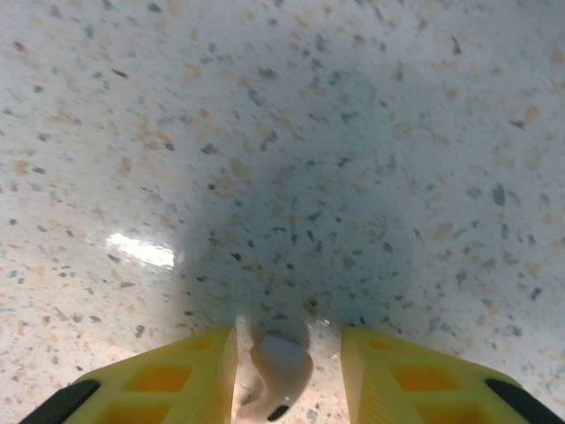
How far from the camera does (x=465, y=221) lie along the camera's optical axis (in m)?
0.081

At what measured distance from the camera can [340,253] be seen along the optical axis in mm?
85

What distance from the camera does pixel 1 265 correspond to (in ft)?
0.289

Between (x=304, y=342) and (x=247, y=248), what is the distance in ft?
0.101

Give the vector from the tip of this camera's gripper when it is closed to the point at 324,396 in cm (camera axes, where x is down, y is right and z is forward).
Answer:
(1.7, 1.0, 0.6)

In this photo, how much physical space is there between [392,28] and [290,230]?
0.158 feet

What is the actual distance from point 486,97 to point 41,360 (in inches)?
5.21

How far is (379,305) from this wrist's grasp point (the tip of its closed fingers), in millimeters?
26

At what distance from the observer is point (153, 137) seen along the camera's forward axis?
0.077 meters

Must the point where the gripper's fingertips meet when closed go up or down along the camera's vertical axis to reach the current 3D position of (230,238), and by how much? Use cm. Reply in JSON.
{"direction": "up", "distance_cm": 2.9}

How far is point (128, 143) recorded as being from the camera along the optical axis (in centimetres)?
7.8

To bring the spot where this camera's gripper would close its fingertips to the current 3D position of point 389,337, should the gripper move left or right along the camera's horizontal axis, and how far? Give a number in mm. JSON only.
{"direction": "right", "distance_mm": 24}

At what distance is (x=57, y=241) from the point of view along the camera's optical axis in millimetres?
85

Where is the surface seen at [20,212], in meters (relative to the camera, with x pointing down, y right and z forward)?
(-0.001, -0.064, 0.083)

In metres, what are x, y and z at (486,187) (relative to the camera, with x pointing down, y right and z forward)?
(-0.006, 0.047, 0.079)

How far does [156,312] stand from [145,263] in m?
0.014

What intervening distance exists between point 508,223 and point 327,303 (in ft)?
0.156

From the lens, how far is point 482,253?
84 mm

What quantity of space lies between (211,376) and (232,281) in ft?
0.084

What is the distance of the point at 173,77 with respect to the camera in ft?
0.240

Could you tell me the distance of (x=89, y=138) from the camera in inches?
3.05

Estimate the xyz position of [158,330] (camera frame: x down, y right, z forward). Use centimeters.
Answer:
(3.1, -3.4, 9.3)
